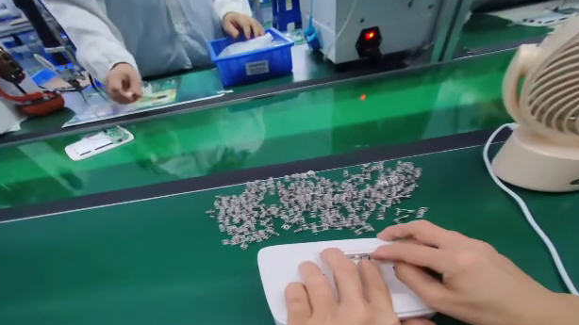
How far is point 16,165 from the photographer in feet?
2.34

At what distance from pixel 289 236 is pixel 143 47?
2.748 ft

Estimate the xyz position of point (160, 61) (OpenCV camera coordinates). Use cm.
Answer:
(-35.5, -34.8, 92.5)

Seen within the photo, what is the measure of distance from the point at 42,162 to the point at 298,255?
850 millimetres

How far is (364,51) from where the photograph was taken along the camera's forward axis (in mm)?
724

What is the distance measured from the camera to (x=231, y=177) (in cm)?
42.0

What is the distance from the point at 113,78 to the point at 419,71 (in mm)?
577

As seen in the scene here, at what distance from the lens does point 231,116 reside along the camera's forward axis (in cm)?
103.7

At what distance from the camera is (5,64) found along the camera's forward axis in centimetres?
70.8

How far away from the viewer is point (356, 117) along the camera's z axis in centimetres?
83.3

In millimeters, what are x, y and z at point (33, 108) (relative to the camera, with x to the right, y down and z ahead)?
(-653, -181, 786)

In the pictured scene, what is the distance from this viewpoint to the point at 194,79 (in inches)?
38.43

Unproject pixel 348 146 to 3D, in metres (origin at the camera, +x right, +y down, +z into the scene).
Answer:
(0.149, -0.044, 0.864)

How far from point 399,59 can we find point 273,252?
26.65 inches

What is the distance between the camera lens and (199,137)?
979 mm

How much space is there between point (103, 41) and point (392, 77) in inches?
22.69

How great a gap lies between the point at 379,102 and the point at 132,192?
2.008ft

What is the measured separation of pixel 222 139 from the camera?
3.557 ft
